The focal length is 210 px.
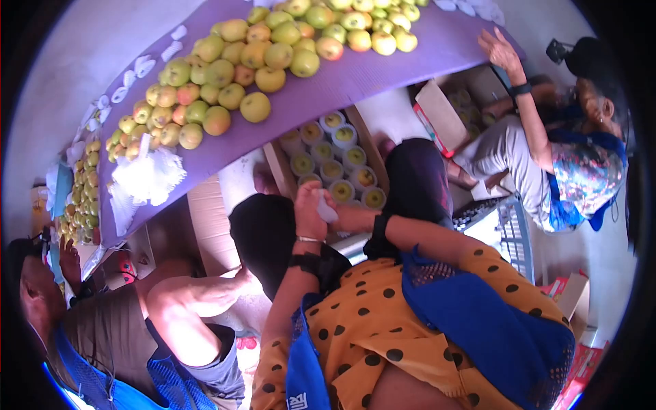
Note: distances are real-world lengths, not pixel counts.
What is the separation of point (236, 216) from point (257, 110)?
0.743ft

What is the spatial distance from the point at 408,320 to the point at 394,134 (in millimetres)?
802

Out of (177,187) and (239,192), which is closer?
(177,187)

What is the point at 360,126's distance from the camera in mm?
611

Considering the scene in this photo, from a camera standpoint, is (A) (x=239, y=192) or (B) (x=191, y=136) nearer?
(B) (x=191, y=136)

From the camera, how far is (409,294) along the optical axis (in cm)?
21.7

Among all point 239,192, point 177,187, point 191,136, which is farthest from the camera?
point 239,192

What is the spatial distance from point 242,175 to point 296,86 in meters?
0.56

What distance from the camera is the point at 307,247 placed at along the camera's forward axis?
0.39 meters

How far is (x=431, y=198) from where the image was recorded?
0.36 meters

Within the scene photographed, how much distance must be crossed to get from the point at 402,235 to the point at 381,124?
24.80 inches

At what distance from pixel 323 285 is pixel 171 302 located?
319mm

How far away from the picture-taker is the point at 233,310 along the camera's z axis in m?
0.82

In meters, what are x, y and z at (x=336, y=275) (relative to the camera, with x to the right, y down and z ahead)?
(0.027, 0.137, 0.384)

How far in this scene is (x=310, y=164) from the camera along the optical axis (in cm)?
74.8

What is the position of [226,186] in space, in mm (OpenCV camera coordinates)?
(-424, -76, 868)

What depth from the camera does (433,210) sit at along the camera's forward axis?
36.1 cm

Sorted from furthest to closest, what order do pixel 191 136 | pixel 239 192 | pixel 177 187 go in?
pixel 239 192 > pixel 177 187 > pixel 191 136

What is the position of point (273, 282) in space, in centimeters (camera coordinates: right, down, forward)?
(-10.5, 17.4, 43.0)

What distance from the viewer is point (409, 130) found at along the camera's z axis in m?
0.83

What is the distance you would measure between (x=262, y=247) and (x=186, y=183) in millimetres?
248

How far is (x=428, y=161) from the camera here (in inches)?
14.83
